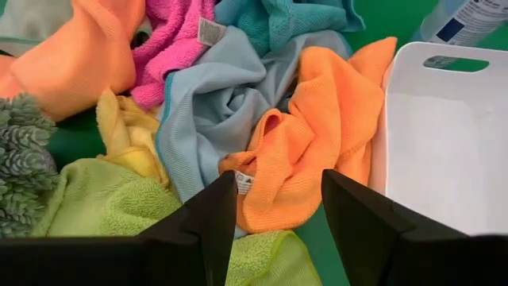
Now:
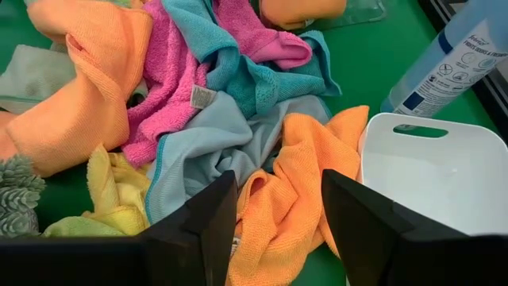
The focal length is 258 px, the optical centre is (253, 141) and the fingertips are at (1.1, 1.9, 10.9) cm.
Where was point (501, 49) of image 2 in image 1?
out of view
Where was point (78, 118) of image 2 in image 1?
[80, 57]
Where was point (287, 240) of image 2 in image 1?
[303, 179]
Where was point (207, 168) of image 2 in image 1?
[218, 106]
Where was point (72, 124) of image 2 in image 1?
[75, 64]
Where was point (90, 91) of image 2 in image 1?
[90, 27]
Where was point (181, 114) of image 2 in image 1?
[188, 51]
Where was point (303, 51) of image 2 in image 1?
out of view
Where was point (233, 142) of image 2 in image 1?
[246, 79]
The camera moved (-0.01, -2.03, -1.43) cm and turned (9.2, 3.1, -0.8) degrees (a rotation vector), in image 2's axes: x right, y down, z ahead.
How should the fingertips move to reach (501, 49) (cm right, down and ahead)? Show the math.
Match in image 1: out of view, so can't triangulate
Depth by eye ≈ 21.7 cm
Right of the camera ≈ 21.1 cm
Down from the camera ≈ -7.8 cm
From the fingertips = (right, down, depth) - fingertips = (21.1, -7.8, 21.7) - (1.1, 1.9, 10.9) = (20.0, -9.7, 10.8) cm
Would the fingertips close on that exact spot? no
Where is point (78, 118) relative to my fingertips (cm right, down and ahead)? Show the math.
Match in image 1: (80, 57)
Lens distortion: small
With the camera's turn undone = (80, 57) rotated by (-9.2, -3.1, 0.8) degrees = (67, 96)
Shift in y = 96 - 118 = -22 px
Pixels from centre = 96 - 141 = -45 px
Depth = (focal length × move down - pixels from centre × move ahead) / shift = (258 × (-2.03) - (-45) × (-1.43)) / (-22) = (-523.74 - 64.35) / (-22) = -588.09 / (-22) = 26.7 cm
Right of the camera ≈ -18.3 cm
Down from the camera ≈ -2.4 cm
From the fingertips = (right, down, depth) - fingertips = (-18.3, -2.4, 26.7) - (1.1, 1.9, 10.9) = (-19.4, -4.3, 15.8) cm
Would the fingertips close on that exact spot? no
